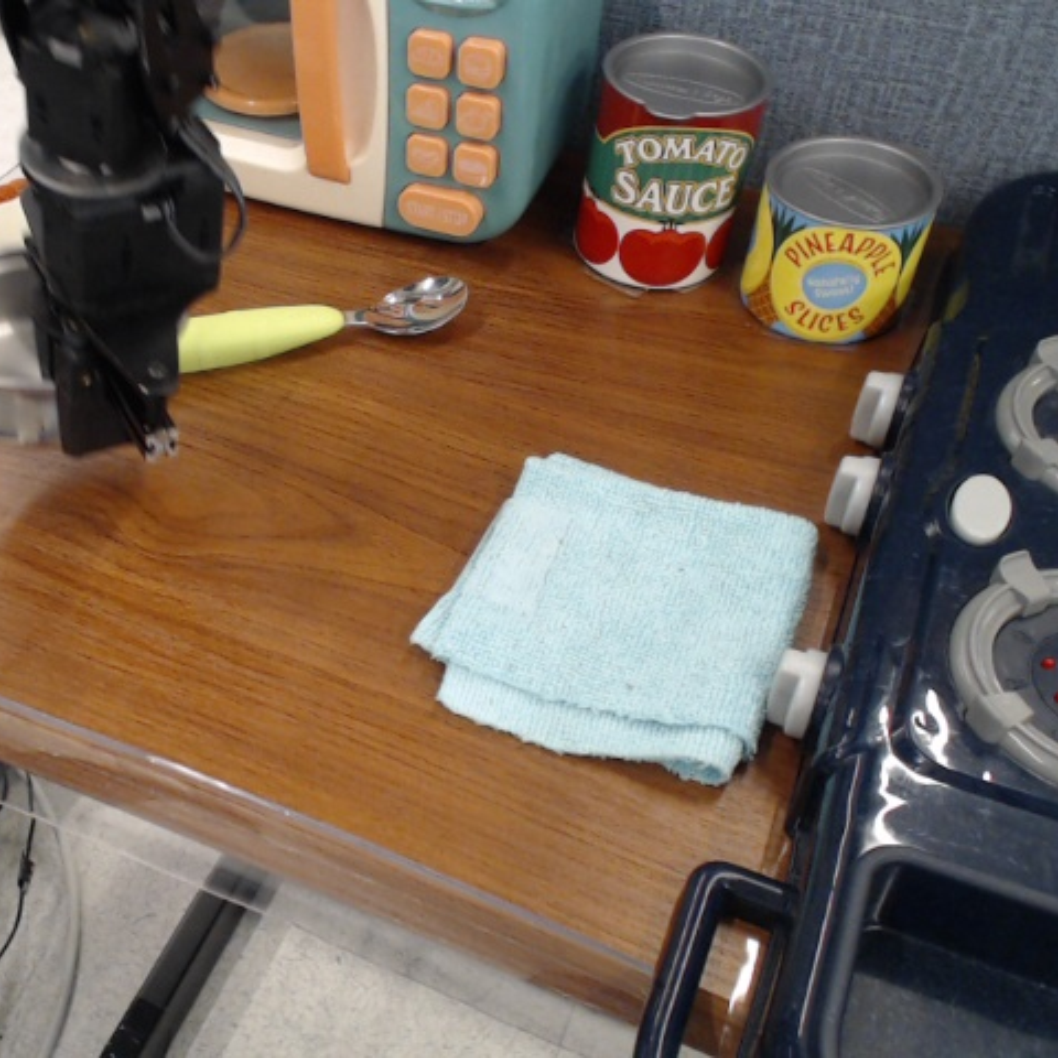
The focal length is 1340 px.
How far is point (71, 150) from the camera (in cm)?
35.6
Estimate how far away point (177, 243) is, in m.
0.388
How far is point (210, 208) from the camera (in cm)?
38.4
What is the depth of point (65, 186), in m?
0.353
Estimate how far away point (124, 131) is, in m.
0.348
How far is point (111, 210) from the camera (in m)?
0.367
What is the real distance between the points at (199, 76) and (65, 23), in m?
0.038
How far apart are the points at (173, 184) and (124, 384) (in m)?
0.062
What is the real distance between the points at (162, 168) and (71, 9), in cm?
4.6
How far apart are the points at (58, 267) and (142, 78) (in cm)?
6.8
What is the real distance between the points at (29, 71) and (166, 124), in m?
0.036
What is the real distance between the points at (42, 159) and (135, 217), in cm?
2.9
